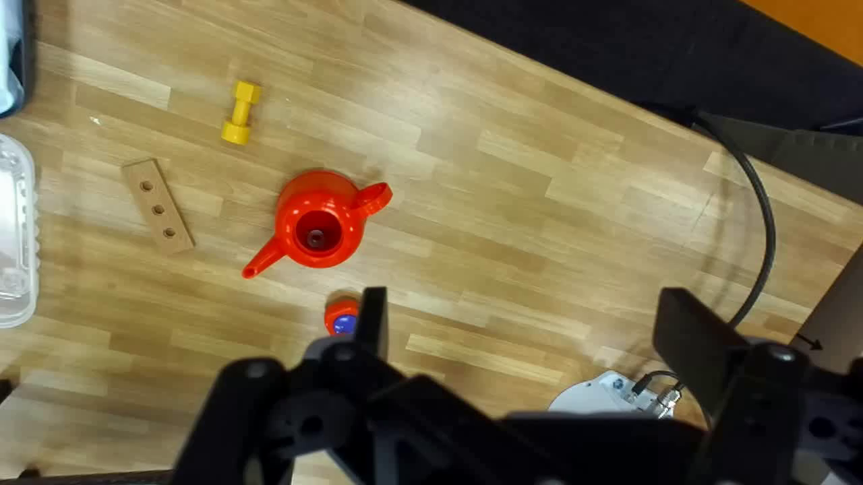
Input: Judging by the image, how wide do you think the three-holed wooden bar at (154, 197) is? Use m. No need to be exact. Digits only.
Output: 0.04
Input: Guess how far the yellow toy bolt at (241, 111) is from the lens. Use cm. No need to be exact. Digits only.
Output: 55
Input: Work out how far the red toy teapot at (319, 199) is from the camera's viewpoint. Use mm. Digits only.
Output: 541
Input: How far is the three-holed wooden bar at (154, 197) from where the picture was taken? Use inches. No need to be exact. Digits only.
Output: 23
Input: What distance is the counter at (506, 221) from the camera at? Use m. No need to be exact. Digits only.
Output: 0.67
